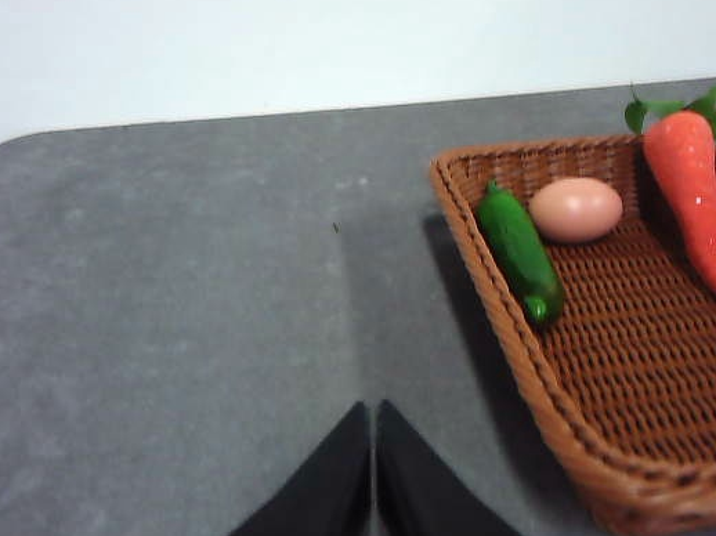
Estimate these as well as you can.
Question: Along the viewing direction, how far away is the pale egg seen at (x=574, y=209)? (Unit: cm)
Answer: 42.5 centimetres or so.

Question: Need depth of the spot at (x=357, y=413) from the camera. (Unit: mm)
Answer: About 112 millimetres from the camera.

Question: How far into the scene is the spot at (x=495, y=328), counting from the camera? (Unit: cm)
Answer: About 28.8 centimetres.

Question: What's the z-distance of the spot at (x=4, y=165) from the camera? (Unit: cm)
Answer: Its depth is about 67.6 centimetres.

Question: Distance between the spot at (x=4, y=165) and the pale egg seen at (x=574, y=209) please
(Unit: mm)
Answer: Straight line: 582 millimetres.

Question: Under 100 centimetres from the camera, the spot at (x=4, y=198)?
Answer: yes

